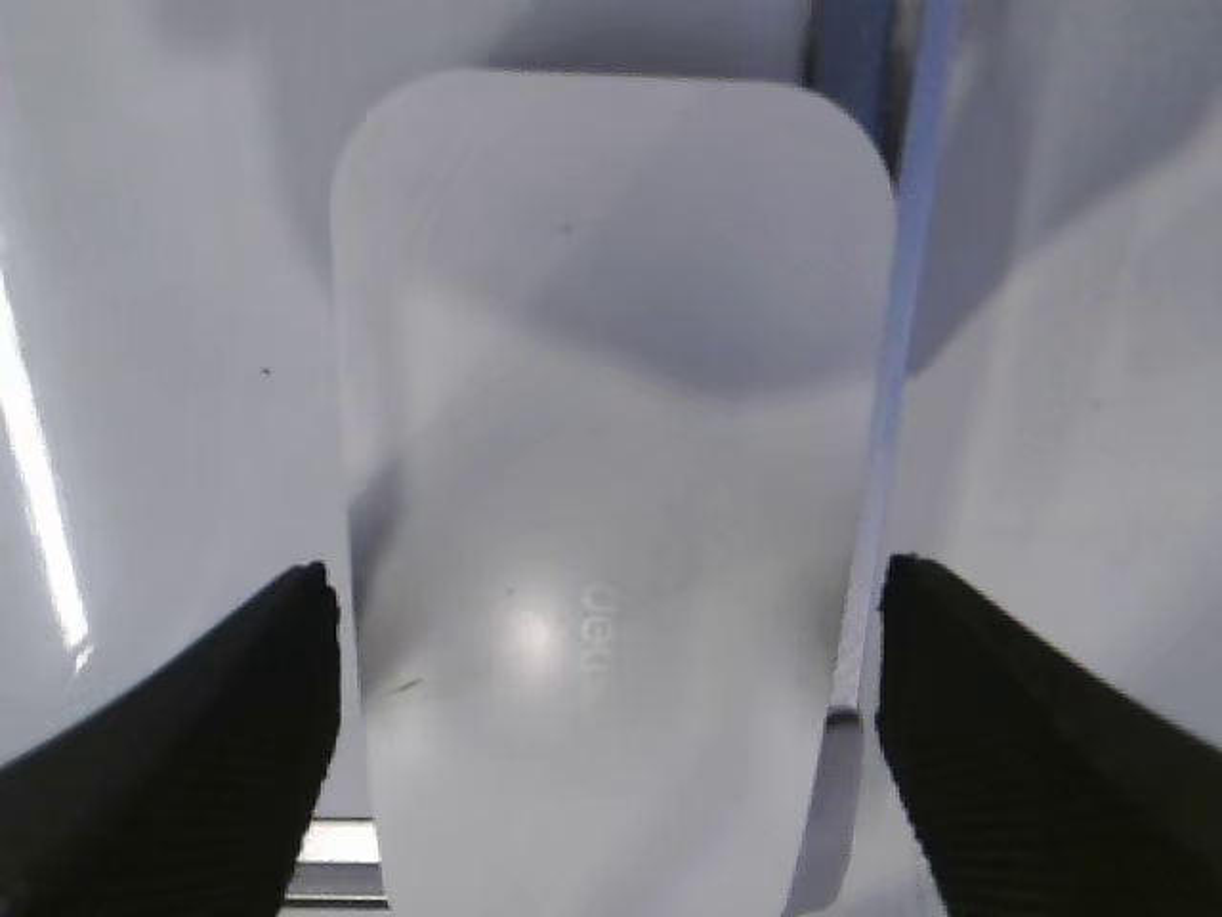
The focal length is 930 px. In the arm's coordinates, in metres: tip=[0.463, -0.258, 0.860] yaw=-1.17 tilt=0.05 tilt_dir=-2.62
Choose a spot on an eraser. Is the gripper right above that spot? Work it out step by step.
Eraser: pixel (611, 478)
Spot straight below the gripper: (606, 620)
Error right in the image ≈ 0.001 m
Error up in the image ≈ 0.022 m
Image right, in the arm's axes = (cos(yaw), sin(yaw)) = (cos(-1.17), sin(-1.17)) = (0.390, -0.921)
Image up, in the arm's axes = (-sin(yaw), cos(yaw)) = (0.921, 0.390)
Move = error right * image right + error up * image up = 0.001 * (0.390, -0.921) + 0.022 * (0.921, 0.390) = (0.021, 0.008) m
New position = tip + move = (0.463, -0.258) + (0.021, 0.008) = (0.484, -0.250) m
Length of the move = sqrt(0.021^2 + 0.008^2) = 0.022 m
Lined up (within 0.02 m)? 0.022 >= 0.02, so no
